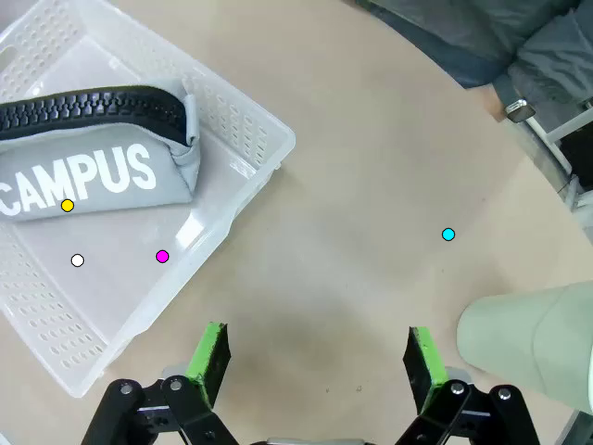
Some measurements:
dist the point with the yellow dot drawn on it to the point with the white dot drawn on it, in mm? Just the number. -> 50
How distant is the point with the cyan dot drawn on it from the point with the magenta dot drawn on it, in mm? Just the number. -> 223
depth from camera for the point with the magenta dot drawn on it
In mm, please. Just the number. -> 244
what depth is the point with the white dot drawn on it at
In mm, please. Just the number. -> 241
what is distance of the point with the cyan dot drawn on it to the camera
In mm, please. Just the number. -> 248
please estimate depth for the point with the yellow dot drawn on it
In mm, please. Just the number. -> 217
